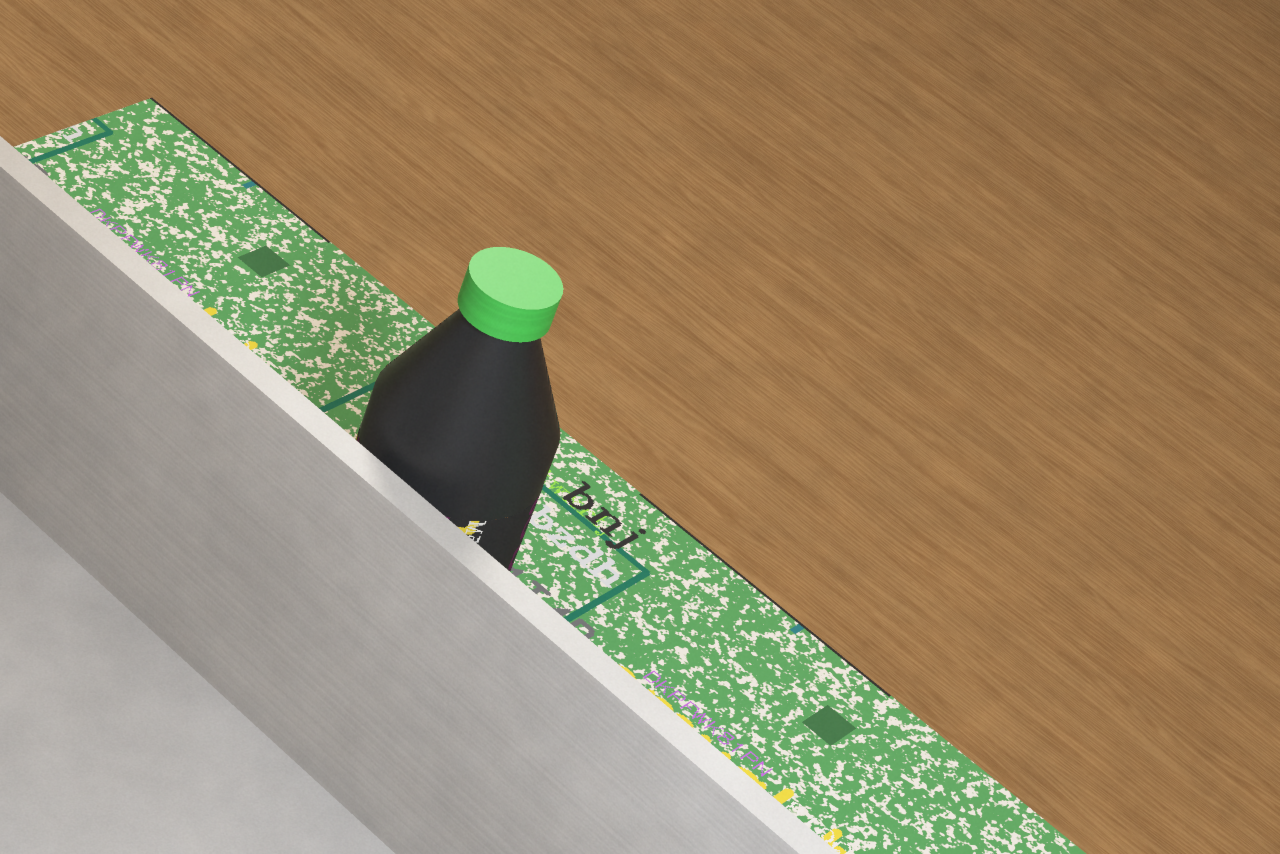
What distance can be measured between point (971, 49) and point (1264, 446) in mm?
594

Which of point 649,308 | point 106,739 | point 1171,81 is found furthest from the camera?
point 1171,81

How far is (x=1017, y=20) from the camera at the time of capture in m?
3.438

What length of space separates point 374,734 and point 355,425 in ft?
0.663

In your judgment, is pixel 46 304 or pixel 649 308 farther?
pixel 649 308

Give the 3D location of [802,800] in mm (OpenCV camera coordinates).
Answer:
(56, 129, 1155)

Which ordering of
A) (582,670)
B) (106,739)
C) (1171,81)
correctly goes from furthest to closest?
(1171,81)
(106,739)
(582,670)

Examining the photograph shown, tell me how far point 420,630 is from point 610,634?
0.171 m

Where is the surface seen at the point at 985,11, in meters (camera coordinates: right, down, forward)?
(0.354, -0.426, 3.432)

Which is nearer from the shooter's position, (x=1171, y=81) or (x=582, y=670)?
(x=582, y=670)

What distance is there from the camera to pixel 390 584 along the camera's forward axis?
1032mm

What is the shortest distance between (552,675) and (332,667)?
0.096 m

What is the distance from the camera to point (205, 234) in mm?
1296

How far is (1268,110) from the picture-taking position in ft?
11.340

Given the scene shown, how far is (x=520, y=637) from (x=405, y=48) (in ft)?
6.855

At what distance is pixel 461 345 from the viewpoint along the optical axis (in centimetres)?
102.5

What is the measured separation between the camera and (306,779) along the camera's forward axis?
1.086 meters

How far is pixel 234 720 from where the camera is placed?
1096 millimetres

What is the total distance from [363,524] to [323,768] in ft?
0.317

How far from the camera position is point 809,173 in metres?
3.093

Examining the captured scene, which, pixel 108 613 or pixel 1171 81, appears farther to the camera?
pixel 1171 81

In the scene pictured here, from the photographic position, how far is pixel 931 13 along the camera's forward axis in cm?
339.4

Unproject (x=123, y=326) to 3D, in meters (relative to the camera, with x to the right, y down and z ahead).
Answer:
(-0.166, -0.032, 1.074)
